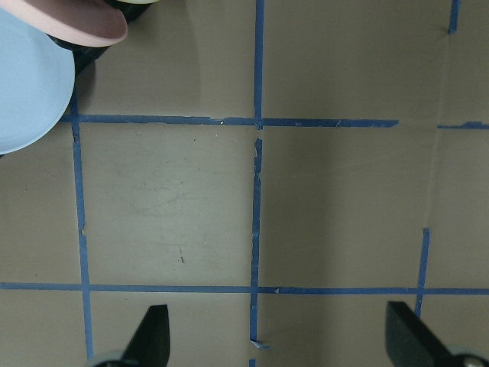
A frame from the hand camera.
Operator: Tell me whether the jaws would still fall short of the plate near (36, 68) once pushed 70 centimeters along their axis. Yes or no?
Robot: no
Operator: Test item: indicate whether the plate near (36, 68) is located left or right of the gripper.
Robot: Horizontally, the plate near (36, 68) is offset from the gripper to the left.
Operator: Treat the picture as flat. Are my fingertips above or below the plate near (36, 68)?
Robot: The fingertips appear below the plate near (36, 68) in the picture.
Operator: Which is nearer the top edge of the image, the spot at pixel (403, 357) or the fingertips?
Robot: The fingertips are nearer the top of the image than the spot at pixel (403, 357).
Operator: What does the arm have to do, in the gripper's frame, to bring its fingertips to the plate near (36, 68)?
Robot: In the end effector's frame, the offset from the fingertips to the plate near (36, 68) is 27.1 centimeters left, 16.8 centimeters up and 28.9 centimeters forward.
